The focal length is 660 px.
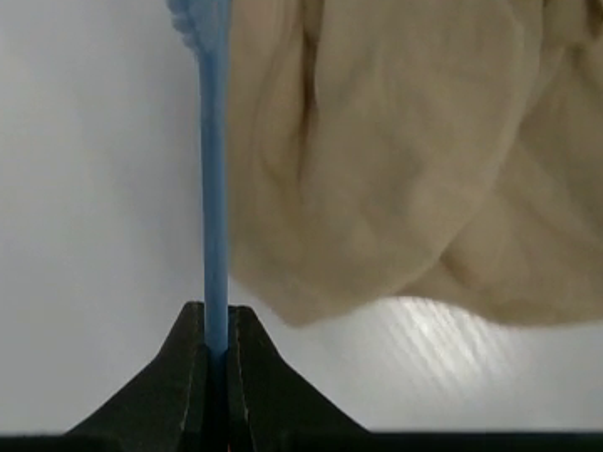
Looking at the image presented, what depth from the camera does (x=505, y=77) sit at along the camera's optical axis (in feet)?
0.803

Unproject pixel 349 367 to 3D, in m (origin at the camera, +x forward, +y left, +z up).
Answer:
(0.316, -0.022, -0.067)

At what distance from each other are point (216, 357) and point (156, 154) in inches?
8.95

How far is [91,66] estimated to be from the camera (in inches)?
12.69

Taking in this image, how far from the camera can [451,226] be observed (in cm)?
26.3

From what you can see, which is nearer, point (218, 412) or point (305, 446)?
point (305, 446)

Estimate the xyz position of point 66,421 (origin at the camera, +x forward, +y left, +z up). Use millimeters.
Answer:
(324, 120, -100)

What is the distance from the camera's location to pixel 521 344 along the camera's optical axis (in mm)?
313

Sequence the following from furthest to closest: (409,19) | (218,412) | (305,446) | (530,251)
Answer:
(530,251) → (409,19) → (218,412) → (305,446)

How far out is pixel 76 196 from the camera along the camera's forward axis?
1.060 feet

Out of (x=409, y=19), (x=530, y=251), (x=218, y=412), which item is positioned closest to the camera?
(x=218, y=412)

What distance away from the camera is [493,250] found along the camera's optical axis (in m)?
0.304

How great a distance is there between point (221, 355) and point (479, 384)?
23.1cm

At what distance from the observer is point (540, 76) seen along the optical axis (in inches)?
11.56

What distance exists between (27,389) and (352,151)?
0.206m

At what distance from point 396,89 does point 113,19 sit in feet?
0.522

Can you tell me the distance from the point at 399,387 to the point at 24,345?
0.188 metres

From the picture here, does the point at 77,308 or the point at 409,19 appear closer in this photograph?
the point at 409,19

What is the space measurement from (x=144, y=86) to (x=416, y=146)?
0.477 ft

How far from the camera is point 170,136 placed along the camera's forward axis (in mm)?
321

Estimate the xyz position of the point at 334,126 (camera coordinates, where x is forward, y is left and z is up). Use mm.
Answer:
(258, -12, 39)

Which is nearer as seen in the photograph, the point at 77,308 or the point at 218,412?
the point at 218,412

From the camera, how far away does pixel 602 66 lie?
0.982ft
